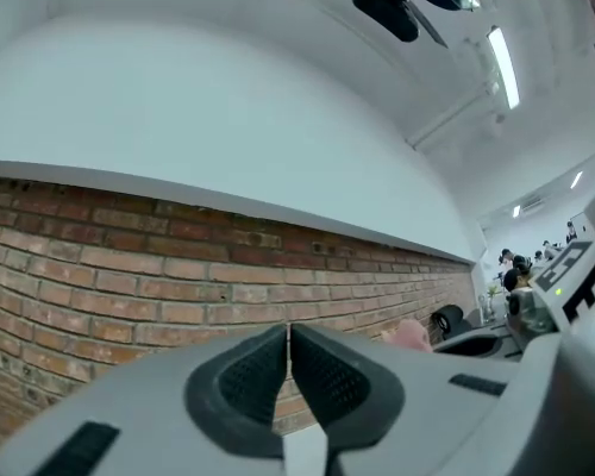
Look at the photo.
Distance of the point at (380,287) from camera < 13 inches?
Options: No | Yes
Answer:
No
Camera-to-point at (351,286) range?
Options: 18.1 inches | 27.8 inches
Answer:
27.8 inches
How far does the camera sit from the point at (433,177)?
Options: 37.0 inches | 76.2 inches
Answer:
76.2 inches
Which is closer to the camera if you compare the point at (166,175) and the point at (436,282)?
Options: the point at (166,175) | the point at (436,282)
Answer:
the point at (166,175)
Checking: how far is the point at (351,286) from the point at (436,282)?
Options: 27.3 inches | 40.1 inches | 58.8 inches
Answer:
40.1 inches
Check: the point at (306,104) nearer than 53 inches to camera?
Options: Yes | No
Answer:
Yes
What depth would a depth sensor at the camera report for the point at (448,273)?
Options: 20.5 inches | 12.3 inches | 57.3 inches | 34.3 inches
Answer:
57.3 inches
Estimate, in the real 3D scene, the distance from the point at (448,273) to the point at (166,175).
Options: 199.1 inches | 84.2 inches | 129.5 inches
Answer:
84.2 inches
